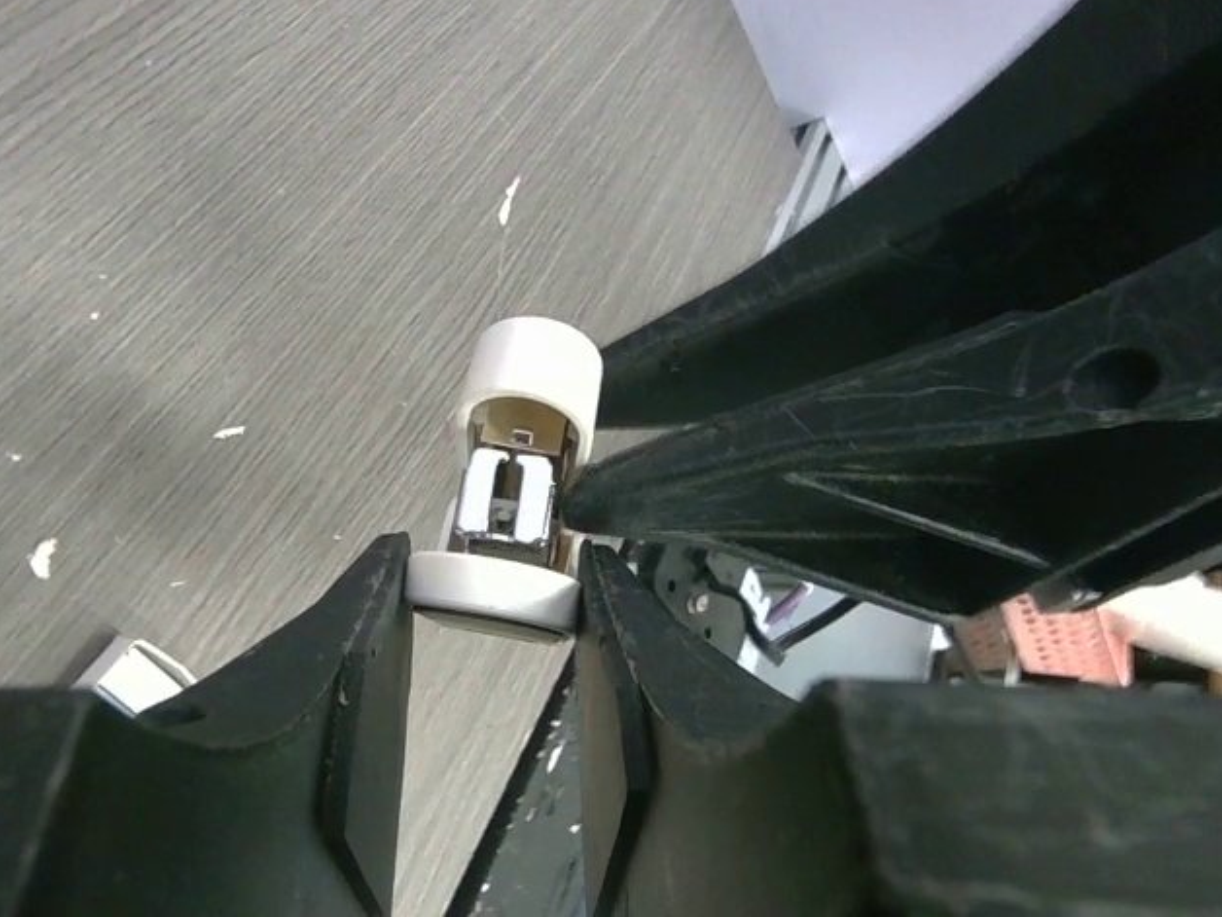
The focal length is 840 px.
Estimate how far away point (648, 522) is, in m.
0.136
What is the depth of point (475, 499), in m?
0.129
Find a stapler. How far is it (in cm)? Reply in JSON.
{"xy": [528, 372], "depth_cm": 12.8}
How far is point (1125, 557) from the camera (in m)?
0.132
